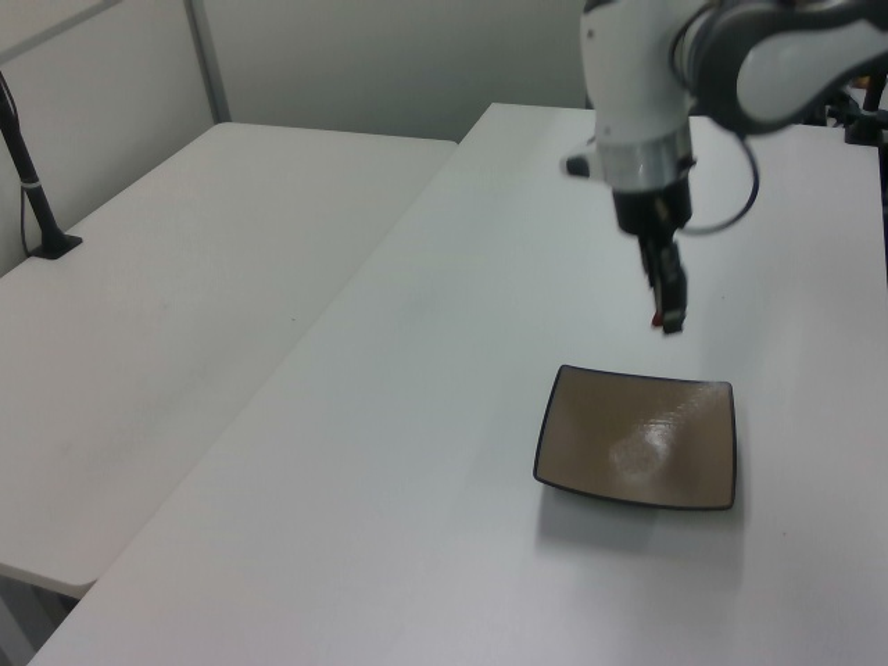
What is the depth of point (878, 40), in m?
0.666
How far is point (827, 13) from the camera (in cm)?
66.3
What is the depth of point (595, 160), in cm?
82.5
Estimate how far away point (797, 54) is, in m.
0.656
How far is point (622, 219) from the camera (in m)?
0.848
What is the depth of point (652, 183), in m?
0.798
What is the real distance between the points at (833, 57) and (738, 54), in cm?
7.5
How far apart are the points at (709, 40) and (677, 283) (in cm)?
23.7
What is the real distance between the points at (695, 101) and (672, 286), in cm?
17.6
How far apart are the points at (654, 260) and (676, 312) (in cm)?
7.2
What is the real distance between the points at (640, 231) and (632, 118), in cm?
11.8
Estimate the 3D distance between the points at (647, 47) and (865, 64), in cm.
17.3
